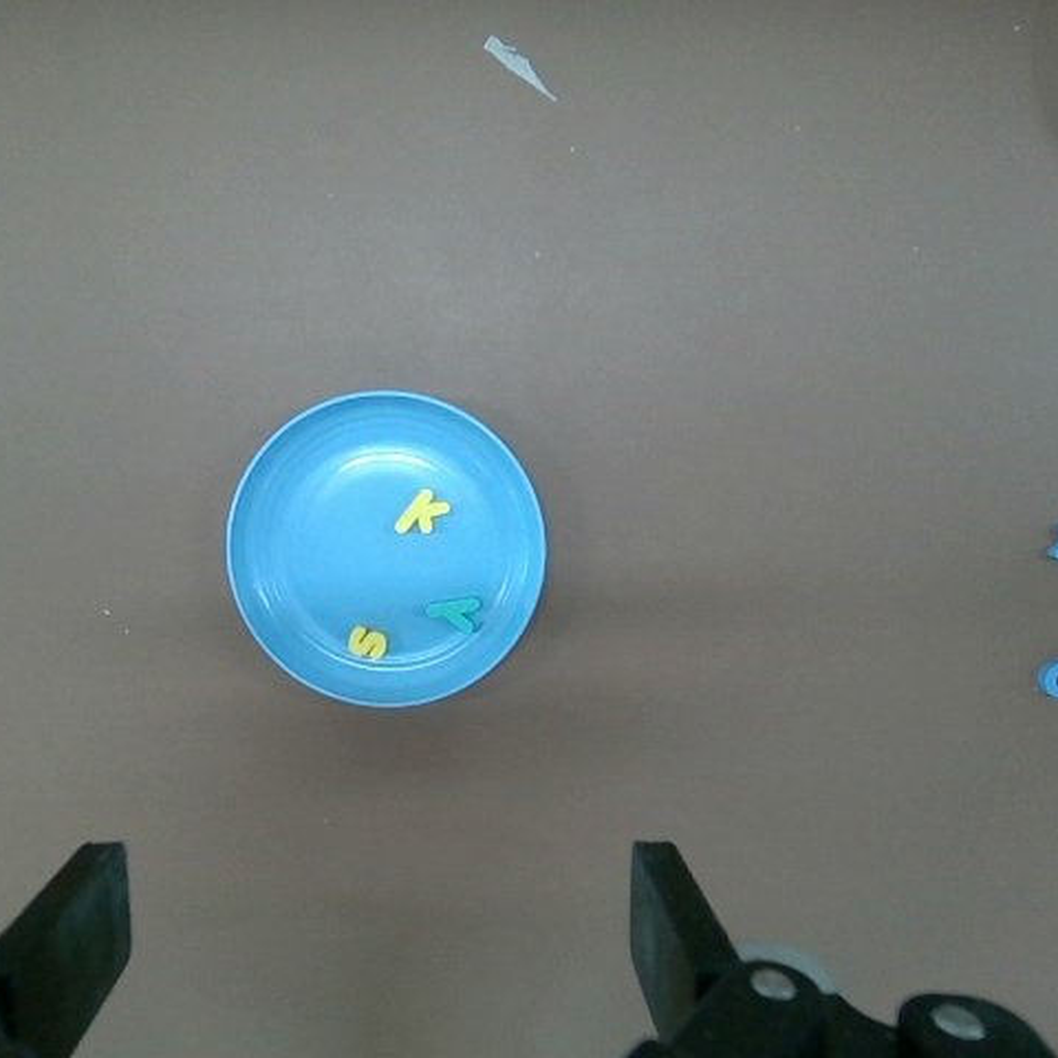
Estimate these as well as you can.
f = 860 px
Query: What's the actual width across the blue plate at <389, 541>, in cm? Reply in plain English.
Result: Looks like 19.7 cm.
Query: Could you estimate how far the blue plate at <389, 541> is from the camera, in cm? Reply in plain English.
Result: It's 54.5 cm away.
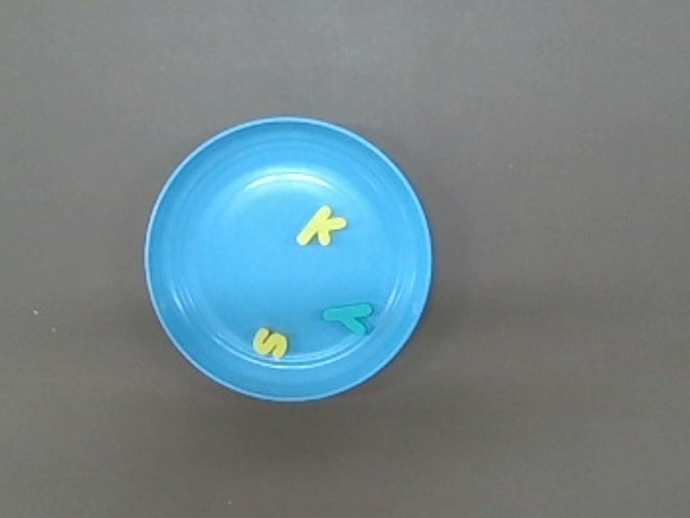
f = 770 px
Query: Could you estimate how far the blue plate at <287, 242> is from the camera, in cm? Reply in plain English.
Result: It's 54.4 cm away.
